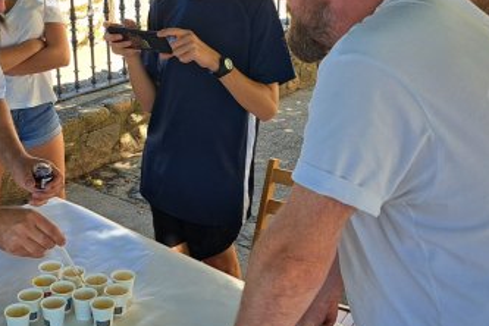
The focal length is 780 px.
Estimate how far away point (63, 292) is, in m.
1.84
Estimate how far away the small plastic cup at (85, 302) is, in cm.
178.5
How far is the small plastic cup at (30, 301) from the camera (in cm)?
180.3
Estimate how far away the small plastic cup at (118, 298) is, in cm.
182.5
